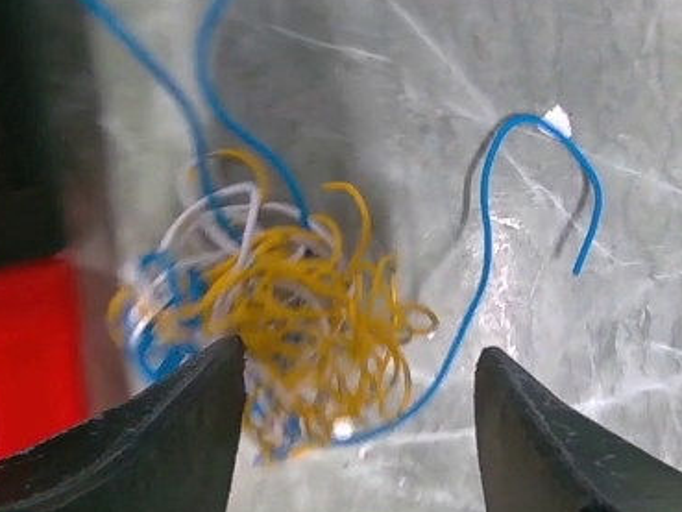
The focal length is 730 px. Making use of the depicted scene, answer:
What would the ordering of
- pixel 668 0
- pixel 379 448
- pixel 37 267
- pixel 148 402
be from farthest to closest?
pixel 379 448 → pixel 668 0 → pixel 37 267 → pixel 148 402

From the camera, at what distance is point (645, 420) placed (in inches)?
8.59

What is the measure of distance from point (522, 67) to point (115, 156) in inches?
4.36

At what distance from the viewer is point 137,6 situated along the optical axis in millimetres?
187

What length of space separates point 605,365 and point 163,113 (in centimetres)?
14.6

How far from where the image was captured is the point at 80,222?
19.9 cm

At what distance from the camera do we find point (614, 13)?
190mm

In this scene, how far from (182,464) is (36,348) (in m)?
0.078

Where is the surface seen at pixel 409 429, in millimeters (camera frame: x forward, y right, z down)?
(216, 21, 52)

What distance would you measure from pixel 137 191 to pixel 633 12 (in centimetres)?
14.1

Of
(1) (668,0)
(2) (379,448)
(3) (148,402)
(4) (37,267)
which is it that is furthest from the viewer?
(2) (379,448)

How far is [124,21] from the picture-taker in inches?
7.39

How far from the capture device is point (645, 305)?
0.687ft

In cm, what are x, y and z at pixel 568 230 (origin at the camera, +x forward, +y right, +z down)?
(20.4, 6.5, -0.7)

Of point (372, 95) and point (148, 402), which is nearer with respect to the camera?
point (148, 402)

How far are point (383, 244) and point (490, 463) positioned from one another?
9.2 cm

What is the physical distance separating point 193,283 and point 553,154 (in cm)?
10.4

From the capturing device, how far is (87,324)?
0.206 meters

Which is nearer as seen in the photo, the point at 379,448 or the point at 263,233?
the point at 263,233

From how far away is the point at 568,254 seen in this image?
0.673ft

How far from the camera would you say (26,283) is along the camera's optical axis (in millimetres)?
164

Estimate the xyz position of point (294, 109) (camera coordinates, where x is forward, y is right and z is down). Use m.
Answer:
(0.194, -0.012, -0.039)
